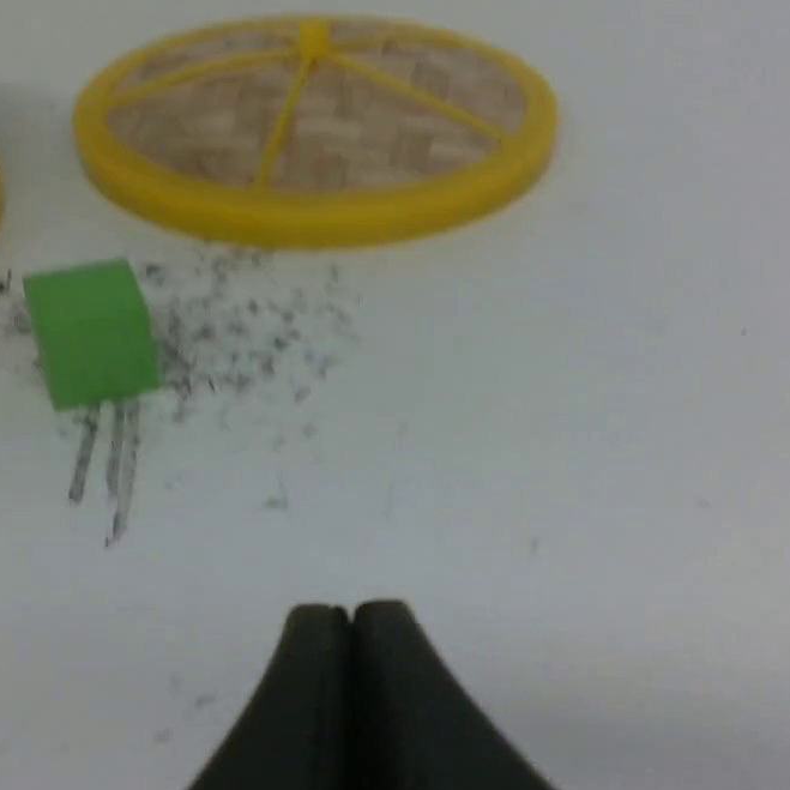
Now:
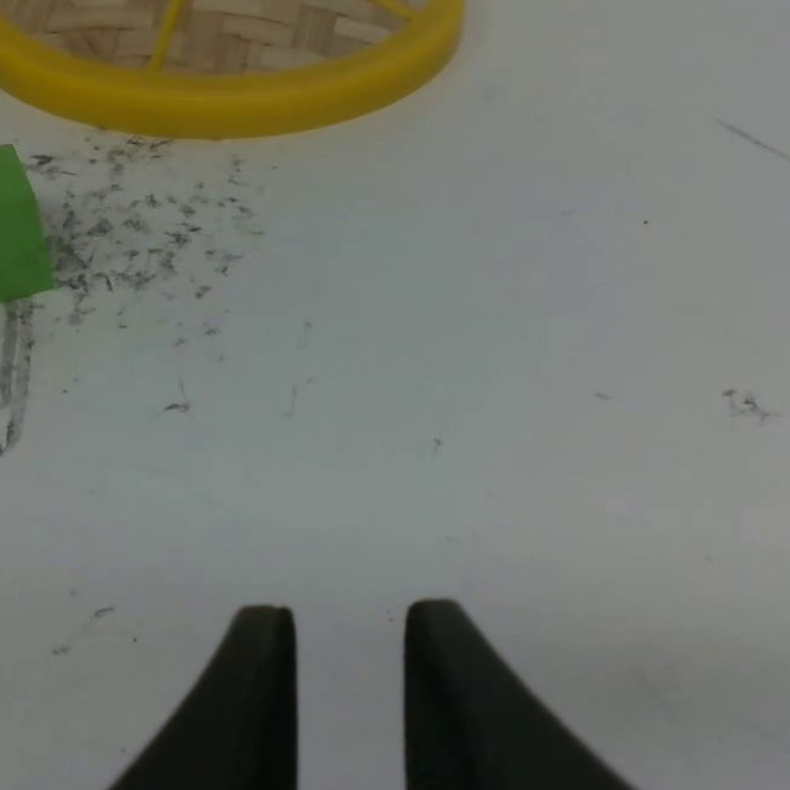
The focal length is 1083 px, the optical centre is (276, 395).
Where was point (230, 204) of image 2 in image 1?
[329, 311]
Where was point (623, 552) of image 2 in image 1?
[729, 660]
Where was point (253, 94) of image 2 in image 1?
[351, 208]
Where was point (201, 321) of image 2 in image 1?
[300, 422]
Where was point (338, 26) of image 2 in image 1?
[434, 147]
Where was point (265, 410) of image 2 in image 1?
[362, 509]
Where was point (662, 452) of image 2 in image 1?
[766, 560]
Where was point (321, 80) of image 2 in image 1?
[417, 196]
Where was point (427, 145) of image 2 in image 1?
[520, 257]
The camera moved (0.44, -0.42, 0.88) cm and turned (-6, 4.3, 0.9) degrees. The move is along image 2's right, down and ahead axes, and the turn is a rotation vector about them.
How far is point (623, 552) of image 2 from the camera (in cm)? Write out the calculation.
In image 1: (729, 660)
Lens distortion: small
With the camera's turn undone = (729, 660) rotated by (6, -4.3, -0.9) degrees = (632, 531)
Disparity in y = 531 − 552 = -21 px
Pixels from centre = 531 − 395 = 136 px
Depth = (focal length × move down − pixels from centre × move ahead) / disparity = (1083 × (-0.42) − 136 × 0.88) / (-21) = (-454.86 − 119.68) / (-21) = -574.54 / (-21) = 27.4 cm
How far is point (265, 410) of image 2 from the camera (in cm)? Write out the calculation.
In image 1: (362, 509)
Lens distortion: small
With the camera's turn undone = (362, 509) rotated by (6, -4.3, -0.9) degrees = (281, 394)
Disparity in x = 281 − 265 = 16 px
Pixels from centre = 281 − 276 = 5 px
Depth = (focal length × move right − pixels from centre × move ahead) / disparity = (1083 × 0.44 − 5 × 0.88) / 16 = (476.52 − 4.4) / 16 = 472.12 / 16 = 29.5 cm
